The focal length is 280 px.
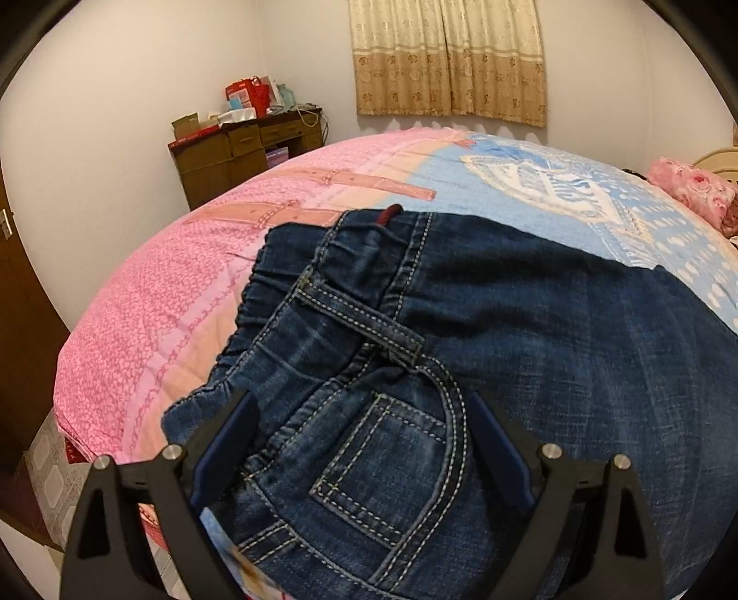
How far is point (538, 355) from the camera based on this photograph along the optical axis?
4.41 inches

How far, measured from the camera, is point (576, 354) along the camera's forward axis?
4.24 inches

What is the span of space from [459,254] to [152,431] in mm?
202

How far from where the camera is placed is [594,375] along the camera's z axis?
98mm

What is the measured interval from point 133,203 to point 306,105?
5.109 ft

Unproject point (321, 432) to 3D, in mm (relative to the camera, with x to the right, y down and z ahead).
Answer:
(-16, 47, 106)

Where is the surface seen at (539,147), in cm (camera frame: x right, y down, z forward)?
(72.9, -68.2, 82.4)

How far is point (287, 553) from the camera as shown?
71 mm

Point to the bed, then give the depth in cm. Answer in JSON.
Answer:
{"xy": [185, 296], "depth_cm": 19.0}

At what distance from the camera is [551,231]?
236mm

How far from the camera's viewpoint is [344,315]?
129 millimetres

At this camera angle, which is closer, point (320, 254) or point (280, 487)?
point (280, 487)

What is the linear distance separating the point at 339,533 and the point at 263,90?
2.57 m

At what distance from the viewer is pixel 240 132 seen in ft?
4.23

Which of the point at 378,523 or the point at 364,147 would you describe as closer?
the point at 378,523

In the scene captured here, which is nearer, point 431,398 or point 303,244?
point 431,398

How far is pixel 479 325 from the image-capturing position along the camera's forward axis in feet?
0.41

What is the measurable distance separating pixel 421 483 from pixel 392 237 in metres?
0.11

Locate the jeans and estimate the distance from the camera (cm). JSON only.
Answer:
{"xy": [485, 351], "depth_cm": 12.0}
